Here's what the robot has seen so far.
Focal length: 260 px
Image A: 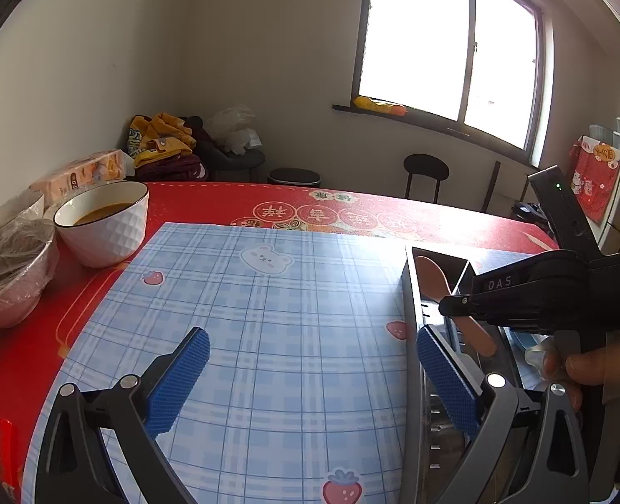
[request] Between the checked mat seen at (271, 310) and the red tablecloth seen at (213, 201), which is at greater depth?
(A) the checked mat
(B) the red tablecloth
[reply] (B) the red tablecloth
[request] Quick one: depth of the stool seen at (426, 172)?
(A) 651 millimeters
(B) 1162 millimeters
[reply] (B) 1162 millimeters
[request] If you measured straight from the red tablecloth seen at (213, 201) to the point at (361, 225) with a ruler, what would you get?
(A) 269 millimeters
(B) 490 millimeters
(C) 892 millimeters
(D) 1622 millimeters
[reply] (A) 269 millimeters
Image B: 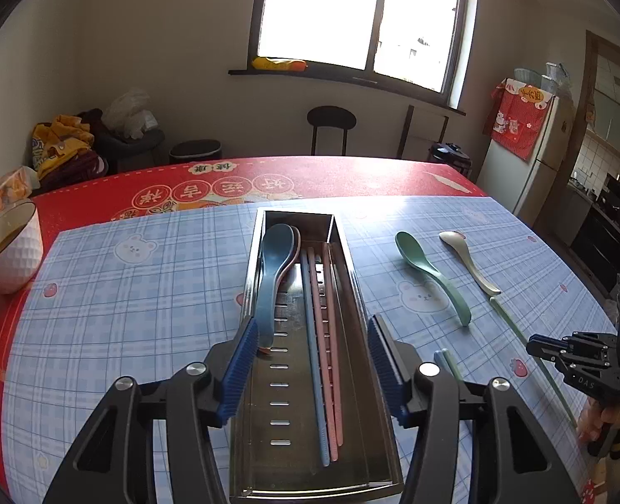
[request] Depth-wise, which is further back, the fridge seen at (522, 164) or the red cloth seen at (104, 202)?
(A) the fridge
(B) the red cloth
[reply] (A) the fridge
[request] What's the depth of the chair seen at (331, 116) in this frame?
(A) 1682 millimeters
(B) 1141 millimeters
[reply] (B) 1141 millimeters
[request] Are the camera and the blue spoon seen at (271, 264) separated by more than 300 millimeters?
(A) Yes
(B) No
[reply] (B) No
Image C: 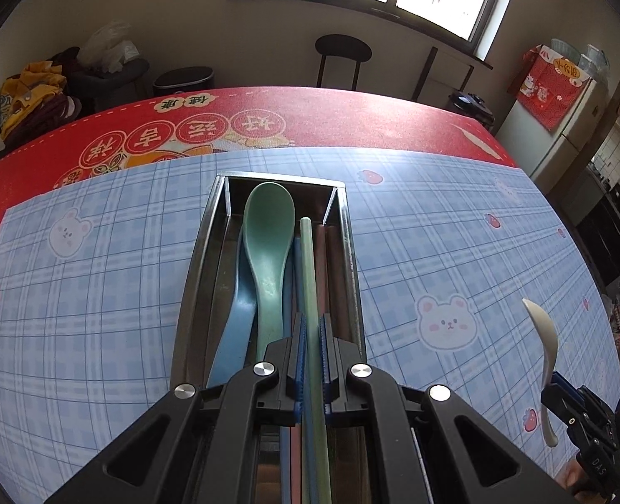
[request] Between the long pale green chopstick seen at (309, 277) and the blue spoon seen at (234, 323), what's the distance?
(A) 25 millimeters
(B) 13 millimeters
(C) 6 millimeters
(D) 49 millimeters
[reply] (D) 49 millimeters
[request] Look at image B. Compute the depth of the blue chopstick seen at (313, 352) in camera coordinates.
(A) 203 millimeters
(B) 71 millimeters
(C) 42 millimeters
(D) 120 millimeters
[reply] (A) 203 millimeters
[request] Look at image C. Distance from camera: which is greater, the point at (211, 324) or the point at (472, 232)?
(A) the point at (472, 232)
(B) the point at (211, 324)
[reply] (A) the point at (472, 232)
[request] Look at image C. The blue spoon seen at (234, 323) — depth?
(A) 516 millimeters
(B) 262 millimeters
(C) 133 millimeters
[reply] (C) 133 millimeters
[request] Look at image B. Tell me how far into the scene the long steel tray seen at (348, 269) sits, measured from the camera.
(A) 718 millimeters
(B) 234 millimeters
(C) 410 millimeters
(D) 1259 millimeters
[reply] (B) 234 millimeters
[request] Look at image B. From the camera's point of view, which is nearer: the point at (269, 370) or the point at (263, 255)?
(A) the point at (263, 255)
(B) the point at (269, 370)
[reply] (B) the point at (269, 370)
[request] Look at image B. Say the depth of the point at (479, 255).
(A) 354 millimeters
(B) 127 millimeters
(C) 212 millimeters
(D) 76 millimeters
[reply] (A) 354 millimeters
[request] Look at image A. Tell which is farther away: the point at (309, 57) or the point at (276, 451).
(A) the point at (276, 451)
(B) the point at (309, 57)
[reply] (B) the point at (309, 57)
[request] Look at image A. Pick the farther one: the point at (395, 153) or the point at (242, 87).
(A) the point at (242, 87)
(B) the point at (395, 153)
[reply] (B) the point at (395, 153)
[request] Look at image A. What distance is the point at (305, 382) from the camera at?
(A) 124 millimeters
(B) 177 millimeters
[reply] (B) 177 millimeters
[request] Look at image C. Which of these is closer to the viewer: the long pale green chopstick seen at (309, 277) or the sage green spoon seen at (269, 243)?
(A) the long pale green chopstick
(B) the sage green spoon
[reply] (A) the long pale green chopstick
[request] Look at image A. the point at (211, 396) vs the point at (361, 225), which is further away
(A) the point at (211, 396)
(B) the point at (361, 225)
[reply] (B) the point at (361, 225)
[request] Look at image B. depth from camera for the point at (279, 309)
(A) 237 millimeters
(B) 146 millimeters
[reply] (A) 237 millimeters
